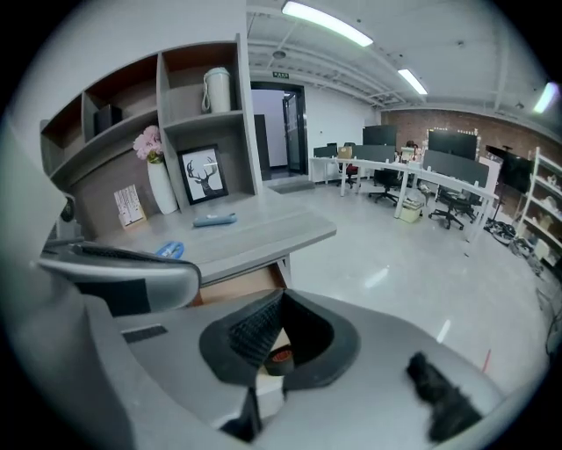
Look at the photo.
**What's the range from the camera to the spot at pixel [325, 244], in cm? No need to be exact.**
The camera is 130 centimeters from the spot at pixel [325, 244].

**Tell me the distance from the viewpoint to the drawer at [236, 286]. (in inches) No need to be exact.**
Its depth is about 10 inches.

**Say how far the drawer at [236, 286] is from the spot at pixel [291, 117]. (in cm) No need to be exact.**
Around 413 centimeters.

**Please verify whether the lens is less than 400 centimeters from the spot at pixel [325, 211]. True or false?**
true

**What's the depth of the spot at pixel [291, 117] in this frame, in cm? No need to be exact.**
Roughly 302 centimeters from the viewpoint.

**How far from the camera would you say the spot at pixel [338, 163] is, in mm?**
3152 millimeters, roughly.

